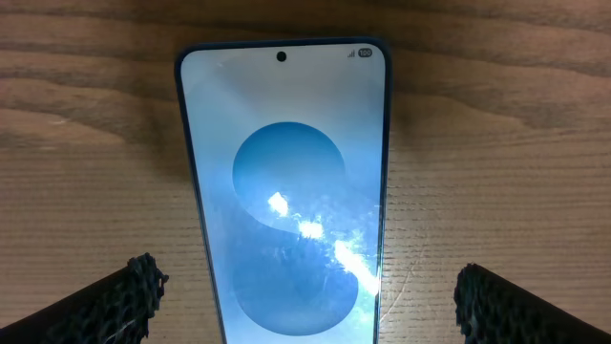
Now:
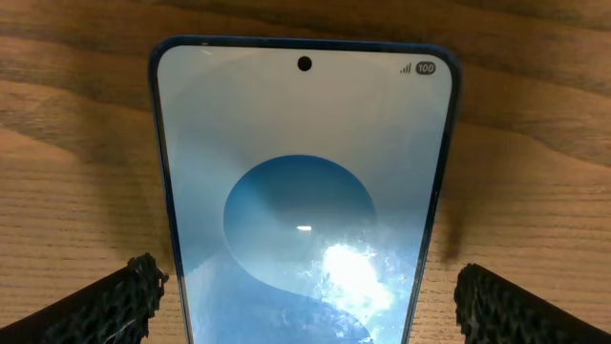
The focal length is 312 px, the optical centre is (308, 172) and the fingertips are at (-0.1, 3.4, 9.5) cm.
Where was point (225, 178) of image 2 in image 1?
[232, 143]
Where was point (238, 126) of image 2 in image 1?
[239, 104]
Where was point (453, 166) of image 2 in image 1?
[400, 126]
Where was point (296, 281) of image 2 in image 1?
[290, 222]
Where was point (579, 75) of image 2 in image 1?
[481, 50]
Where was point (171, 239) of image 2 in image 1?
[194, 195]
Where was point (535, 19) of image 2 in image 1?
[442, 13]
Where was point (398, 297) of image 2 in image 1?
[369, 229]
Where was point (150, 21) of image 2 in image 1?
[174, 36]
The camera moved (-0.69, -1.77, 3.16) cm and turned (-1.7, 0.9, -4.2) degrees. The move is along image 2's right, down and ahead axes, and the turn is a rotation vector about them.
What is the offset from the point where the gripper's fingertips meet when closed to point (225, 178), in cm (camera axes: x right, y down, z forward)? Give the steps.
Match in image 1: (232, 143)
Lens distortion: small
With the camera's turn undone = (232, 143) rotated by (1.7, -0.9, 4.2) degrees = (229, 128)
Shift in y = 128 - 178 = -50 px
Pixels from centre = 128 - 172 = -44 px
Depth = (focal length * move down - pixels from centre * move ahead) / shift = (312 * (-1.77) - (-44) * 3.16) / (-50) = (-552.24 - (-139.04)) / (-50) = -413.2 / (-50) = 8.3 cm
Right of the camera = (x - centre x) * depth / focal length = (225 - 308) * 8.3 / 312 = -2.2 cm
Down from the camera = (y - centre y) * depth / focal length = (178 - 172) * 8.3 / 312 = 0.2 cm
Offset = (right, down, depth) - fingertips = (-2.2, 0.2, 8.3) - (-0.1, 3.4, 9.5) = (-2.1, -3.2, -1.2) cm
Between the fingers? no
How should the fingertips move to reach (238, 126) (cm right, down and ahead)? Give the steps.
Match in image 1: (239, 104)
Lens distortion: small
With the camera's turn undone = (239, 104) rotated by (1.7, -0.9, 4.2) degrees = (239, 89)
Shift in y = 89 - 126 = -37 px
Pixels from centre = 89 - 172 = -83 px
Depth = (focal length * move down - pixels from centre * move ahead) / shift = (312 * (-1.77) - (-83) * 3.16) / (-37) = (-552.24 - (-262.28)) / (-37) = -289.96 / (-37) = 7.8 cm
Right of the camera = (x - centre x) * depth / focal length = (238 - 308) * 7.8 / 312 = -1.8 cm
Down from the camera = (y - centre y) * depth / focal length = (126 - 172) * 7.8 / 312 = -1.2 cm
Offset = (right, down, depth) - fingertips = (-1.8, -1.2, 7.8) - (-0.1, 3.4, 9.5) = (-1.7, -4.6, -1.7) cm
Between the fingers? no
